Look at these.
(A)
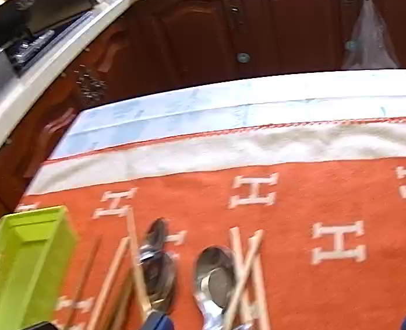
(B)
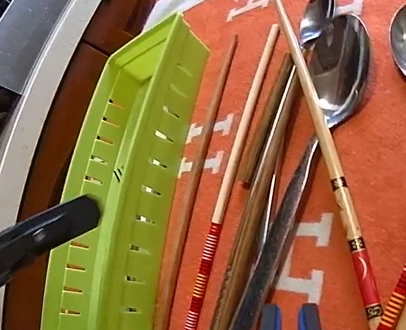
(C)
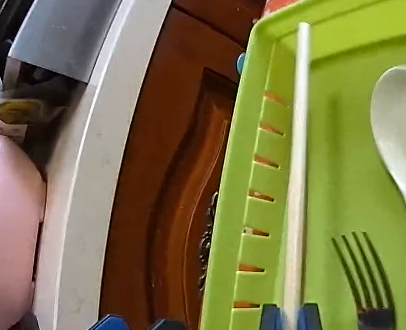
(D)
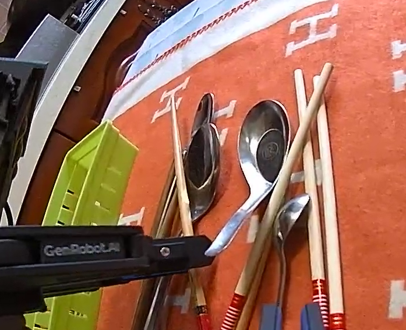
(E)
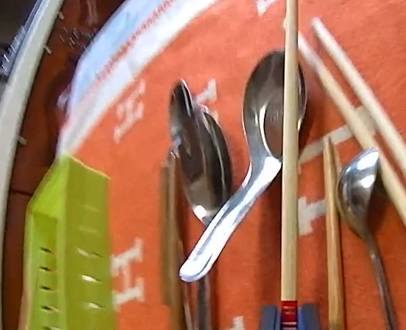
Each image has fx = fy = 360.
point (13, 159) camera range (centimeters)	53
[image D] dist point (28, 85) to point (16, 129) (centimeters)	2
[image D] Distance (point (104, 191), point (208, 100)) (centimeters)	13
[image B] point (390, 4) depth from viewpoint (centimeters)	19
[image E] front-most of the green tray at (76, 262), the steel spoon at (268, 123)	steel spoon
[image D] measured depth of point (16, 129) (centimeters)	15
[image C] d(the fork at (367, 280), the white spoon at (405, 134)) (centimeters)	7
